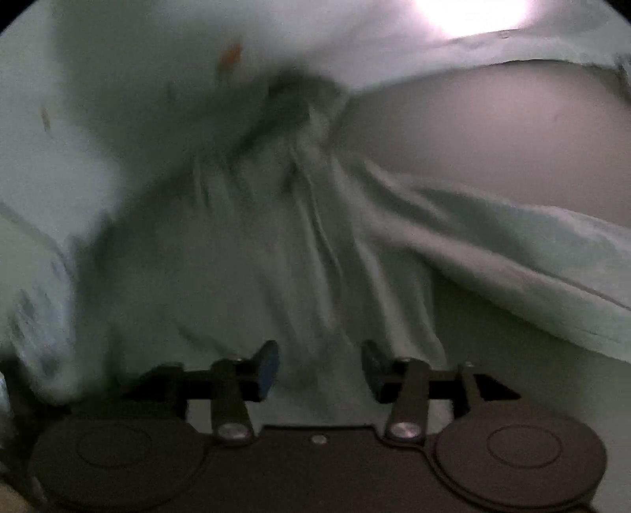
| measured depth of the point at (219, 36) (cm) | 30.0 |
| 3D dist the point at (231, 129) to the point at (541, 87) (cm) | 49.0 |
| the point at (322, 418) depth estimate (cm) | 18.6 |
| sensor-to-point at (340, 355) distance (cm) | 20.2 |
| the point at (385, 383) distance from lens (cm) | 8.6 |
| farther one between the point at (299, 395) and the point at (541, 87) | point at (541, 87) |
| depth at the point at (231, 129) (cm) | 41.4 |
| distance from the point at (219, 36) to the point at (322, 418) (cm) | 47.9 |
